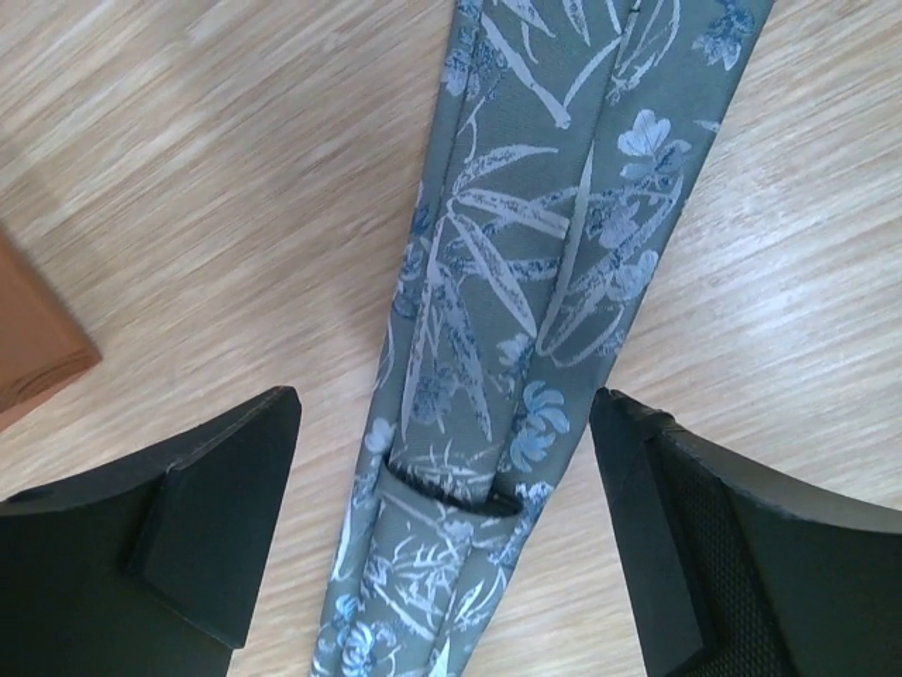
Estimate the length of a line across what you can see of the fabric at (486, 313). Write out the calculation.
Real size ≈ 6.5 cm
Edge pixels: (399, 276), (610, 367)
Size in the image = √((610 − 399)² + (367 − 276)²) = 230 px
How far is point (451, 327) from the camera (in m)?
0.151
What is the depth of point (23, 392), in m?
0.160
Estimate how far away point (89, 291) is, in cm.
18.1
